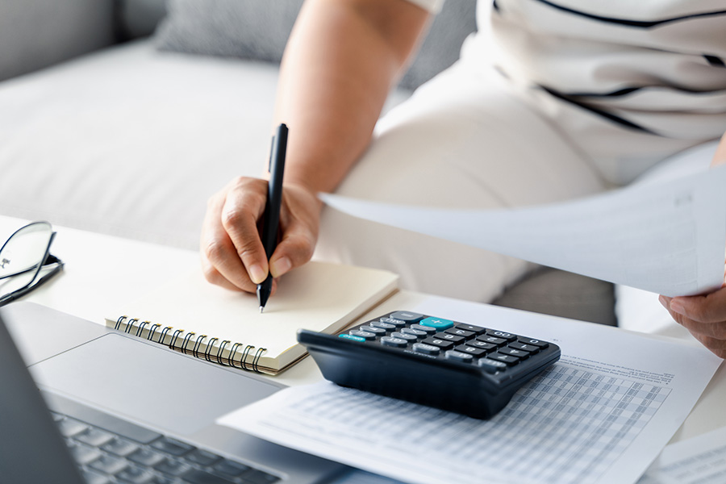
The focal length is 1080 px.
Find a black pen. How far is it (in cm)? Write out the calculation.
Position in the image: (272, 206)
Edge pixels: (260, 311), (281, 124)
Size in the image = sqrt((281 - 260)**2 + (311 - 124)**2) = 188 px
Actual size ~ 13.5 cm
Depth = focal length * actual size / size in the image = 1080 * 13.5 / 188 = 77.6 cm
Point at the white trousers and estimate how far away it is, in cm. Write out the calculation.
Position in the image: (460, 173)
Edge pixels: (317, 258), (542, 118)
Size in the image = sqrt((542 - 317)**2 + (258 - 118)**2) = 265 px
Actual size ~ 23.1 cm
Depth = focal length * actual size / size in the image = 1080 * 23.1 / 265 = 94.1 cm
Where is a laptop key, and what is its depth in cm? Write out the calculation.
Position in the image: (173, 446)
Edge pixels: (152, 443), (195, 448)
Size in the image = sqrt((195 - 152)**2 + (448 - 443)**2) = 43 px
Actual size ~ 2.3 cm
Depth = focal length * actual size / size in the image = 1080 * 2.3 / 43 = 57.8 cm
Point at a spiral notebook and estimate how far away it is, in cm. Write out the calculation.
Position in the image: (244, 322)
Edge pixels: (110, 327), (394, 290)
Size in the image = sqrt((394 - 110)**2 + (327 - 290)**2) = 286 px
Actual size ~ 19.1 cm
Depth = focal length * actual size / size in the image = 1080 * 19.1 / 286 = 72.1 cm
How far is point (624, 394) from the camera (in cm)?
62.4
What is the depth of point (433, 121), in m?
0.98
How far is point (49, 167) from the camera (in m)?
1.27
